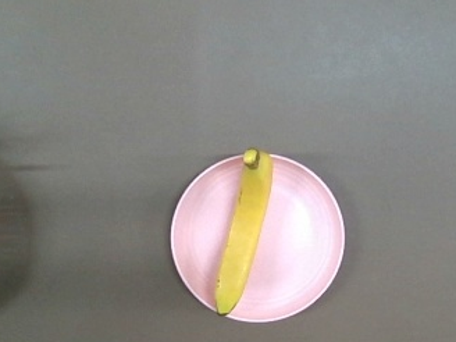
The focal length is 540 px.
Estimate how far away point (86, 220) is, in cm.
62.5
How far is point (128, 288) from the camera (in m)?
0.641
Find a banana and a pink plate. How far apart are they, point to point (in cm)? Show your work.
Banana: pixel (256, 178), depth ≈ 59.2 cm
Pink plate: pixel (296, 262), depth ≈ 63.9 cm
Offset in the image plane ≈ 10.6 cm
Depth offset = 63.9 - 59.2 = 4.7 cm
Total distance = √(offset in the image plane² + depth offset²) = √(10.6² + 4.7²) = 11.6 cm
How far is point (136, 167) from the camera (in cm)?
62.0
